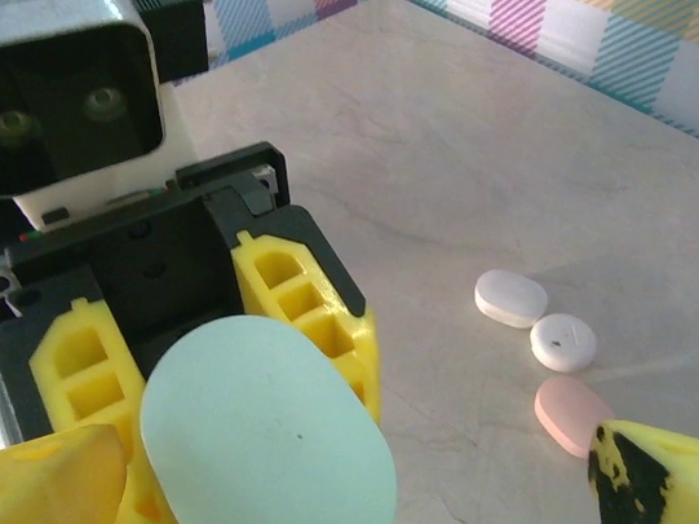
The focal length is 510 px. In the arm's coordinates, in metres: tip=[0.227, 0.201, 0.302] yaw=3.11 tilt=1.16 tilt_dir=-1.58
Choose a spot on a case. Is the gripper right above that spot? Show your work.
Case: pixel (269, 458)
Spot straight below the gripper: (356, 458)
Offset right in the picture: about -0.016 m
Offset up in the picture: about -0.001 m
Picture right, in the arm's axes = (cos(yaw), sin(yaw)) = (cos(3.11), sin(3.11)) = (-1.000, 0.032)
Picture up, in the arm's axes = (-sin(yaw), cos(yaw)) = (-0.032, -1.000)
Move = offset right * picture right + offset up * picture up = -0.016 * (-1.000, 0.032) + (-0.001) * (-0.032, -1.000) = (0.016, 0.000) m
Target = tip + move = (0.227, 0.201) + (0.016, 0.000) = (0.243, 0.201) m
Distance to move = sqrt(0.016^2 + 0.000^2) = 0.016 m
Lined up (within 0.02 m)? 0.016 < 0.02, so yes
